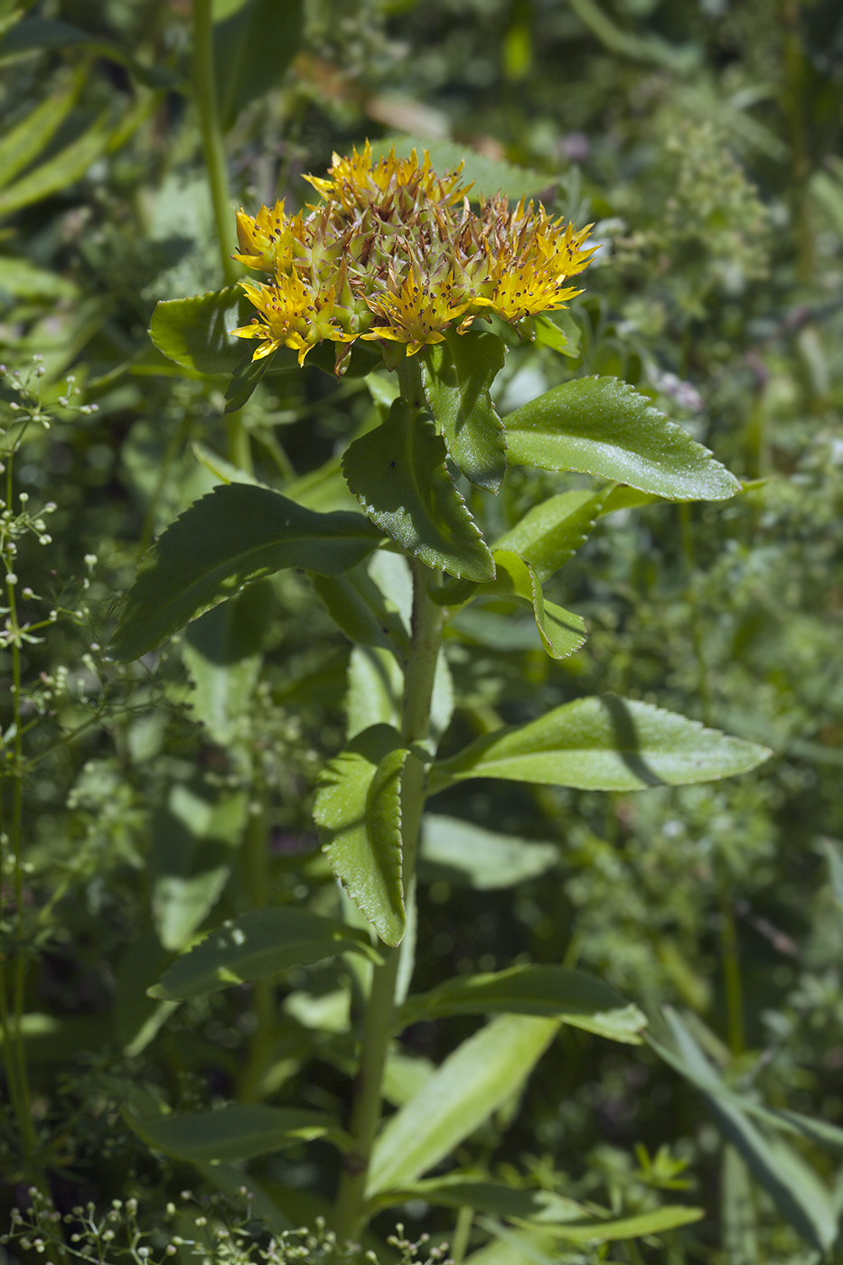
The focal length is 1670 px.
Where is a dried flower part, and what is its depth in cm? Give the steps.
Location: (398, 258)
Endpoints: (237, 258), (594, 248)
Size in the image = √((594 − 237)² + (258 − 248)²) = 357 px
Real size ≈ 5.7 cm
Distance from the camera = focal length × real size ÷ size in the image = 1670 × 5.7 ÷ 357 = 26.7 cm
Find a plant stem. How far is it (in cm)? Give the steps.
Location: (391, 958)
Endpoints: (353, 1236), (416, 370)
Size in the image = √((416 − 353)² + (1236 − 370)²) = 868 px
Real size ≈ 16.8 cm
Distance from the camera = focal length × real size ÷ size in the image = 1670 × 16.8 ÷ 868 = 32.3 cm
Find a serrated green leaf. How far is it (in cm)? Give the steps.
Location: (603, 750)
Endpoints: (433, 768), (764, 748)
Size in the image = √((764 − 433)² + (768 − 748)²) = 332 px
Real size ≈ 6.2 cm
Distance from the camera = focal length × real size ÷ size in the image = 1670 × 6.2 ÷ 332 = 31.2 cm
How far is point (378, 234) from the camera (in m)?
0.272
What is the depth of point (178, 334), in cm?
27.6
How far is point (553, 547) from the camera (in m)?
0.301
